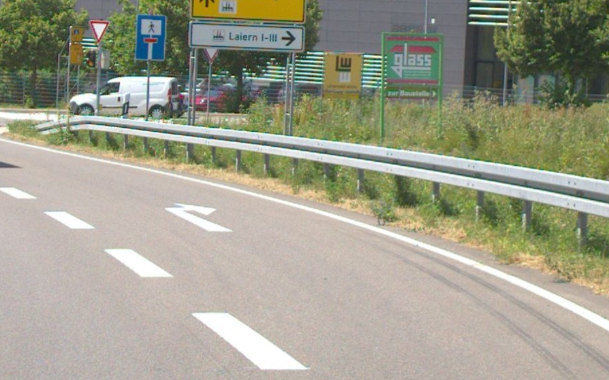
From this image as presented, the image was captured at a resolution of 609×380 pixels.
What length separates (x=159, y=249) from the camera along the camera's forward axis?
21.6 metres

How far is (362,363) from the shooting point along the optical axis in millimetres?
13050

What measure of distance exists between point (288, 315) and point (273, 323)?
57 centimetres

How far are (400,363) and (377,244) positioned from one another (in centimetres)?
965

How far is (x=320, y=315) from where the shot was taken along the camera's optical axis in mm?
15722

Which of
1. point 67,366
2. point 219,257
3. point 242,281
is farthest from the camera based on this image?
point 219,257

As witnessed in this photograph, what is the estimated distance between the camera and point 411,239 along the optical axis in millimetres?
23708

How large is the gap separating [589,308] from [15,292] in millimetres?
4111

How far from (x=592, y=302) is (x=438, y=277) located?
2139 mm

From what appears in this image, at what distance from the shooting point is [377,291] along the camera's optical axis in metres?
17.6

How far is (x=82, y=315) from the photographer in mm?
15338

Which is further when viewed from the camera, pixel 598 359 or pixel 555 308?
pixel 555 308

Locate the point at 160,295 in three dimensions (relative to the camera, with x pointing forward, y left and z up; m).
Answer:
(16.92, 1.04, -0.76)

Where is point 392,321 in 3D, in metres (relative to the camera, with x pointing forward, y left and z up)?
(15.35, -0.57, -0.86)

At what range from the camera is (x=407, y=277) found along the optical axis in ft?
62.4

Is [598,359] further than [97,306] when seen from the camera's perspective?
No

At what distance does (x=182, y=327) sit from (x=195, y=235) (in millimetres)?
8767

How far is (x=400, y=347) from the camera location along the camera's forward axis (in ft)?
45.4

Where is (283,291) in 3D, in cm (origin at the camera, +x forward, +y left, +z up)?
(1743, 16, -75)

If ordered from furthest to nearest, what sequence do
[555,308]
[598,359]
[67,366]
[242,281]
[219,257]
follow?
[219,257] → [242,281] → [555,308] → [598,359] → [67,366]

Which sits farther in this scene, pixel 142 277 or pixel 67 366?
pixel 142 277

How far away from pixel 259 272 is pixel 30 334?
4992 mm

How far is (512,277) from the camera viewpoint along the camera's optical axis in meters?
19.3
